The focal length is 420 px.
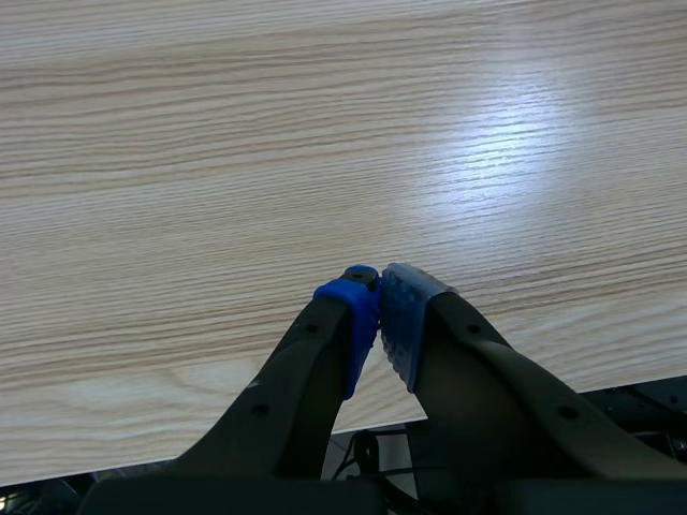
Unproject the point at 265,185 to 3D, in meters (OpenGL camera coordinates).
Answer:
(-0.038, 0.038, -0.198)

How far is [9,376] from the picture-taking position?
176 millimetres

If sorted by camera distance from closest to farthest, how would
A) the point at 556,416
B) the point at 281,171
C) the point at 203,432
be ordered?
the point at 556,416
the point at 203,432
the point at 281,171

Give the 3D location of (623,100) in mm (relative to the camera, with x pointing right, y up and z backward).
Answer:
(137, 82, -207)

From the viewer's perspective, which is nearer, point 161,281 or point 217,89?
point 161,281

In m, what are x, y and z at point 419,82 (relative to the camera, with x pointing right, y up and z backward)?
(0.036, 0.093, -0.212)

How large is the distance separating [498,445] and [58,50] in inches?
10.76

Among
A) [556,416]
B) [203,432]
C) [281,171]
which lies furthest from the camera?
[281,171]

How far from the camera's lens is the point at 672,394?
170mm

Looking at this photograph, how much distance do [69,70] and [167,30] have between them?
55 mm

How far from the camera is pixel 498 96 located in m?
0.21

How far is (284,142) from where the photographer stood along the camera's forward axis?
0.20 m

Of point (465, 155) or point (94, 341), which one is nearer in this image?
point (94, 341)

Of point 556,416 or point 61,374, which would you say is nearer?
point 556,416

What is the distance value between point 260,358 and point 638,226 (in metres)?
0.18

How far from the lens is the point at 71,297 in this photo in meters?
0.18

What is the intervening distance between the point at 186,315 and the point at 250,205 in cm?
5.7

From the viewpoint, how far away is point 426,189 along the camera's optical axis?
0.20 metres

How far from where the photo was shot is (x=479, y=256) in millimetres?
187

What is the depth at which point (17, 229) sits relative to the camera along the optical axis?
7.62 inches

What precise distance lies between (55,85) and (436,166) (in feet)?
0.65

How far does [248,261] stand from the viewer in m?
0.19

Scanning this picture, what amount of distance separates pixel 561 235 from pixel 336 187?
0.10 meters
